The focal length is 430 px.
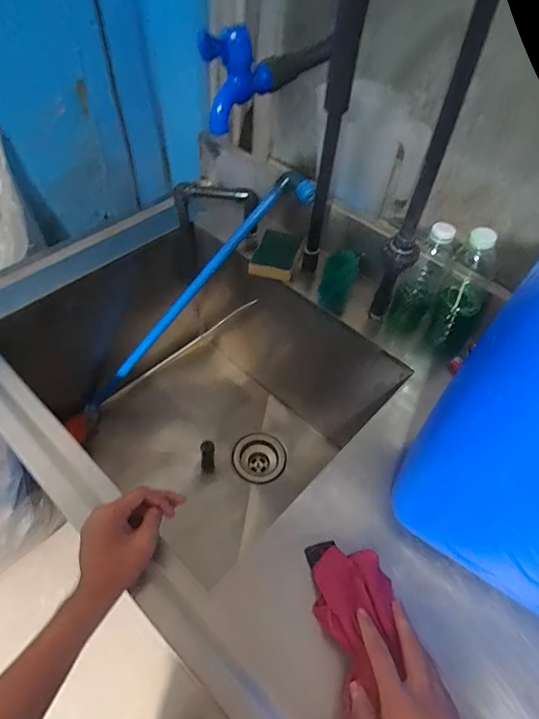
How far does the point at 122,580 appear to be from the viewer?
1.416 feet

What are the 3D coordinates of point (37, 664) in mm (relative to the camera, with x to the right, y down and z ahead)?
(-205, 269, 383)

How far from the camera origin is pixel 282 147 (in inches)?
34.27

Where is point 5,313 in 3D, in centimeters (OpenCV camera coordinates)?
(-39.7, -6.9, 65.3)

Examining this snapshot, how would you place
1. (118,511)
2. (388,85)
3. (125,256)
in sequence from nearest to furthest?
1. (118,511)
2. (388,85)
3. (125,256)

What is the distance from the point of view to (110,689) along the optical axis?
40.50 inches

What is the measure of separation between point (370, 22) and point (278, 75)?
0.501ft

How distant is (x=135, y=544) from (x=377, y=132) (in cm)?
69.3

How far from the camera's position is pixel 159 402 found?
1.027 meters

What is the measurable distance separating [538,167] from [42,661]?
83.8 cm

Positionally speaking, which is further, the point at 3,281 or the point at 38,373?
the point at 38,373

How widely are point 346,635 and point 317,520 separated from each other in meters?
0.126

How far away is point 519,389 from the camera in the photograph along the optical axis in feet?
0.962

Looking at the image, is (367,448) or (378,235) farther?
(378,235)

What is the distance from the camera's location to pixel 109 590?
42.5 cm

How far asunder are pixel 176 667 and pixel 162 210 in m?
1.070

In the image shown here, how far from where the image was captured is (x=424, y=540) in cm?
47.7

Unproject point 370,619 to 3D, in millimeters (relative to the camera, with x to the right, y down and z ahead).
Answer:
(98, 252, 420)

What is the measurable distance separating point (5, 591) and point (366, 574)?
1.122 meters

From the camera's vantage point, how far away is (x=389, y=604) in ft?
1.430

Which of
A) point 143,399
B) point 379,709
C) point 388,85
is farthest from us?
point 143,399

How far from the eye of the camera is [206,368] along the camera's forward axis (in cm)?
103.7

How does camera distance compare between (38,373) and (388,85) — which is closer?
(388,85)
